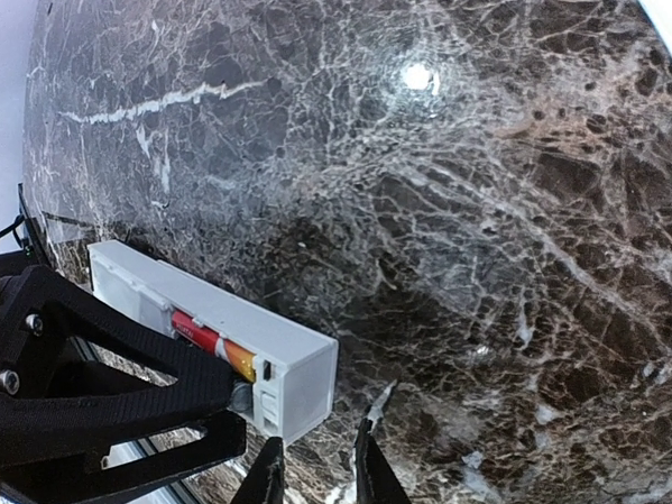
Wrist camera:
Checking: how far is the spot at pixel <140, 205> from my camera right now (millimeters)? Format: JSON
Answer:
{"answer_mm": 173}
Farther one, the spot at pixel <565, 446> or the spot at pixel <94, 185>? Format: JSON
Answer:
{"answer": "spot at pixel <94, 185>"}
I want to know how far the spot at pixel <524, 448> is from the camera. Report lengths in millimeters. Format: JSON
Answer:
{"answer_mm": 78}
Depth reading at the spot at pixel <543, 464> (millimeters)? Format: JSON
Answer:
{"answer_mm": 75}
How much distance separates the camera from the spot at pixel <560, 291> (millimeters)? Format: JSON
Answer:
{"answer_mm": 70}
I'm checking: the spot at pixel <432, 53> further than 30 mm from the camera? Format: JSON
Answer:
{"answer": true}
